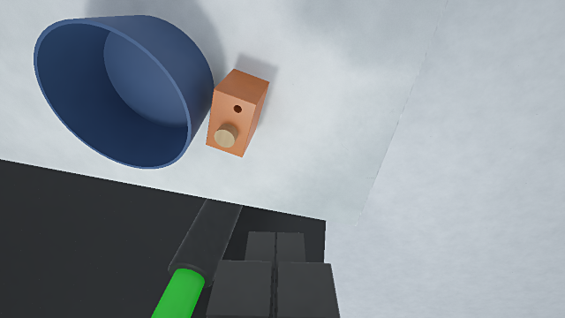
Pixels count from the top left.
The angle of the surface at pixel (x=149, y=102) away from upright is 90 degrees.
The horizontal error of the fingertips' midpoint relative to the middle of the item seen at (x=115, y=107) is 16 cm.
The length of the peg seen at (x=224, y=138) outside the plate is 1 cm.
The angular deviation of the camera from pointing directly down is 38 degrees.
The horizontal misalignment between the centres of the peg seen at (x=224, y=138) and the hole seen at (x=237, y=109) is 3 cm.
